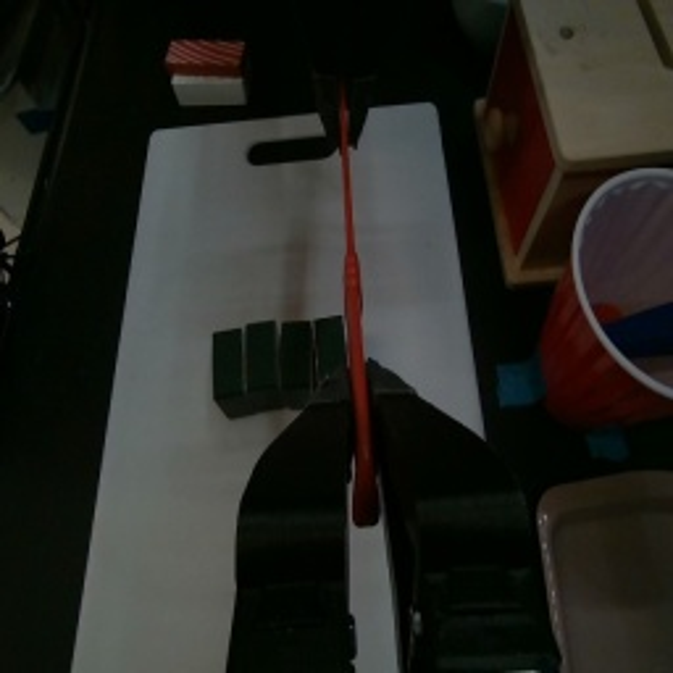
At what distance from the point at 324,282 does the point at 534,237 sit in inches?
6.14

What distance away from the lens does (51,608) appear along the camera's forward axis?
26.8 cm

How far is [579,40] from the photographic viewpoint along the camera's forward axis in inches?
9.66

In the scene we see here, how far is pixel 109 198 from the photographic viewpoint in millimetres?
382

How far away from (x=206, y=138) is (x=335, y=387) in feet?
1.131

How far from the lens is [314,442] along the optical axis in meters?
0.090

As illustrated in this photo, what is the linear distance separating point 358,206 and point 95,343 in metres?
0.234

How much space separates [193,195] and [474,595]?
0.367 m

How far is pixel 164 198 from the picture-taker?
376 mm

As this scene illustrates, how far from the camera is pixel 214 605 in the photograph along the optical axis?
26.1 centimetres

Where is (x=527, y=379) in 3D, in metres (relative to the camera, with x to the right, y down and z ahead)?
(0.134, 0.023, 0.292)

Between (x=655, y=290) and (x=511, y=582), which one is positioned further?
(x=655, y=290)

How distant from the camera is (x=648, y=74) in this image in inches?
9.16

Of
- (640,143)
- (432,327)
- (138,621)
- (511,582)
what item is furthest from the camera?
(432,327)

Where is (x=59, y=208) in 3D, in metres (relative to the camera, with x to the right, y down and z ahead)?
(-0.262, -0.090, 0.380)

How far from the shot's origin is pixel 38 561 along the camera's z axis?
27.9cm

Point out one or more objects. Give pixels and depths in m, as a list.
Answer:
- small red toy (198, 56): 0.383 m

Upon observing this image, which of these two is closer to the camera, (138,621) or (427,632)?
(427,632)
